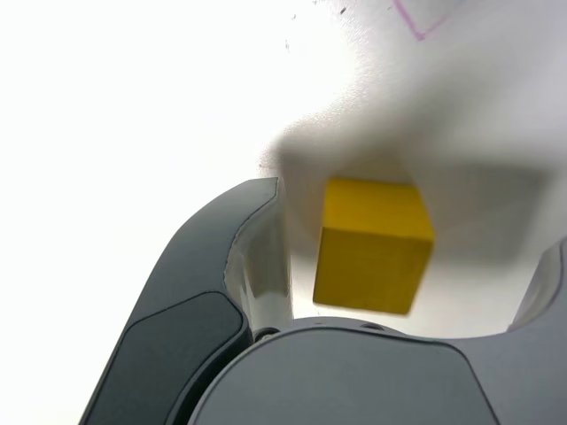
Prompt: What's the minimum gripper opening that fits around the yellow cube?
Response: 1.5 inches

